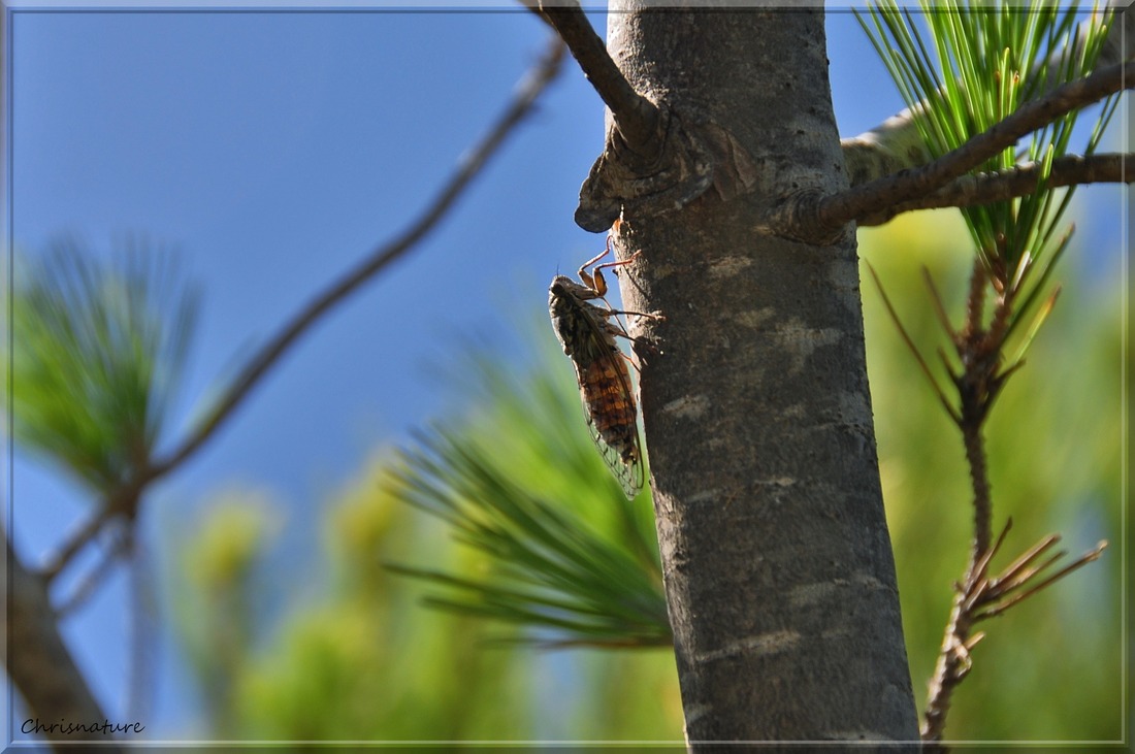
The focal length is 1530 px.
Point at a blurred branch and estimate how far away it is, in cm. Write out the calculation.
Location: (311, 315)
Opposite edges: (47, 578), (560, 60)
Span in the image = √((560 - 47)² + (578 - 60)²) = 729 px
True span ≈ 20.7 cm
Distance = focal length · true span / span in the image = 1530 · 20.7 / 729 = 43.4 cm
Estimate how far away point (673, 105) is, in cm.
25.7
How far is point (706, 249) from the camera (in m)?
0.252
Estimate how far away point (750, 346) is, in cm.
24.8
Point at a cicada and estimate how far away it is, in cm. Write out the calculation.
Location: (601, 368)
Opposite edges: (580, 269), (633, 498)
Span in the image = √((633 - 580)² + (498 - 269)²) = 235 px
True span ≈ 4.7 cm
Distance = focal length · true span / span in the image = 1530 · 4.7 / 235 = 30.6 cm
